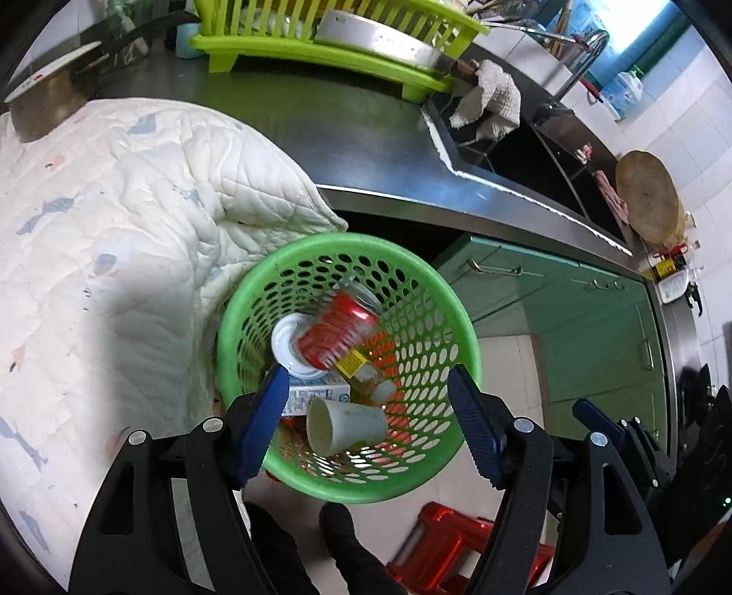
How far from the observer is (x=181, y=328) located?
16.8 centimetres

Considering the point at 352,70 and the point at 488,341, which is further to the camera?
the point at 488,341

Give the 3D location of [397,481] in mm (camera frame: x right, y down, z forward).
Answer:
(27, 174, 223)

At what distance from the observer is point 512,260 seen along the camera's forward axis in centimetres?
42.1

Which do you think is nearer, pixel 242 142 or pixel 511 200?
pixel 242 142

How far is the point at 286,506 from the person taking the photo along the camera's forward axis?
68.7cm

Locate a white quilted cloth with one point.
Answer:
(115, 229)

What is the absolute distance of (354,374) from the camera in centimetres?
38.5

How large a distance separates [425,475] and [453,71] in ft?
1.585

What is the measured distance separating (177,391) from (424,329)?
0.289m

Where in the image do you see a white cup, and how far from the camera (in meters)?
(346, 426), 0.284 meters

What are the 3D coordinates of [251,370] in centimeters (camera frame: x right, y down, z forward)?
(-13.4, 8.5, 29.7)

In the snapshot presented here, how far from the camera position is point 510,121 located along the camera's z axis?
12.34 inches

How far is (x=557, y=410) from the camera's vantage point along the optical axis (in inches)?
42.66

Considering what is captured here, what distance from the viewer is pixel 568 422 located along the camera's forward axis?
0.997 metres

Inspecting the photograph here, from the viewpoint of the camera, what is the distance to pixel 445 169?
0.316m

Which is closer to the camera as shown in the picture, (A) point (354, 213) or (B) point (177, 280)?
(B) point (177, 280)

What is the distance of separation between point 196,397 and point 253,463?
0.190 m

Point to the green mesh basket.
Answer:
(462, 316)

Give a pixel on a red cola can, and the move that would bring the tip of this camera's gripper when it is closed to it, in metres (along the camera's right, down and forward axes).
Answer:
(336, 330), offset (-0.036, 0.005, 0.195)

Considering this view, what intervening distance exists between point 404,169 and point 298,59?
23.4 cm
